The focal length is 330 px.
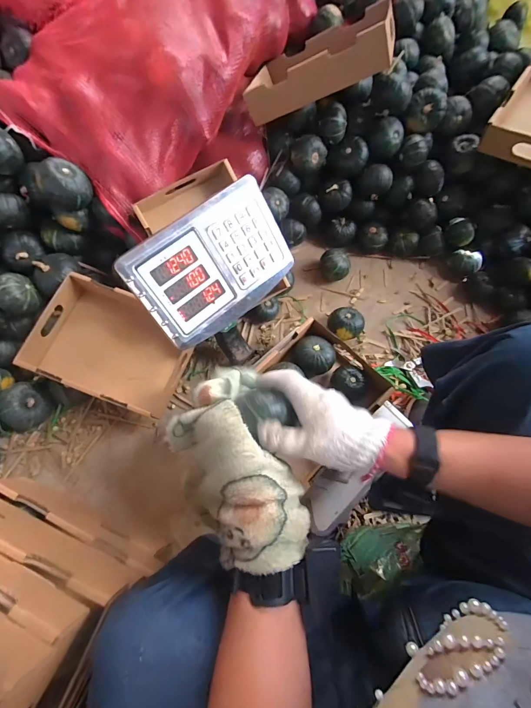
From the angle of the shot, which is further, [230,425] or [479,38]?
[479,38]

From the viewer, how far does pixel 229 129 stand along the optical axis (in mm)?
813

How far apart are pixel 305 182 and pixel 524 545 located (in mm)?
819

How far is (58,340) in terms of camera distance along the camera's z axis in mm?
699

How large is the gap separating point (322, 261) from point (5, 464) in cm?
85.8

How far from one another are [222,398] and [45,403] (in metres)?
0.566

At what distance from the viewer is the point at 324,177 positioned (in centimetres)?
83.2

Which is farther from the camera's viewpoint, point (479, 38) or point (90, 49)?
point (479, 38)

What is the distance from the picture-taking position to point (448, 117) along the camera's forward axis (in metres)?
0.786

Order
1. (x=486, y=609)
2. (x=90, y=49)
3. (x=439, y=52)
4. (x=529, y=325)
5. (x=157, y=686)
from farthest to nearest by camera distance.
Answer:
1. (x=439, y=52)
2. (x=90, y=49)
3. (x=529, y=325)
4. (x=157, y=686)
5. (x=486, y=609)

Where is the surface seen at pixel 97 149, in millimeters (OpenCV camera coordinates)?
(-346, -420, 685)

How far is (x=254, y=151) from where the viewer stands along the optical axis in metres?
0.808

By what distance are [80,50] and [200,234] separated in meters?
0.617

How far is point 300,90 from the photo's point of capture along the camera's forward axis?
68.2cm

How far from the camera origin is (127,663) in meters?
0.296

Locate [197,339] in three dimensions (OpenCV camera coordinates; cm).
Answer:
(-10.3, -2.2, 51.1)

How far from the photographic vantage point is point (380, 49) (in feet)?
1.982

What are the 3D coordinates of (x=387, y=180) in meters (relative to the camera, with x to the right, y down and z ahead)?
(0.294, -0.419, 0.805)

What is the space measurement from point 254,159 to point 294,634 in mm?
890

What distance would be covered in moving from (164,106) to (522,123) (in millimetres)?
828

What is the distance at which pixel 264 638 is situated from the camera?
295 mm

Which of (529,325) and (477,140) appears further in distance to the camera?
(477,140)

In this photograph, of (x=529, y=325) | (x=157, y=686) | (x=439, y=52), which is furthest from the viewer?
(x=439, y=52)
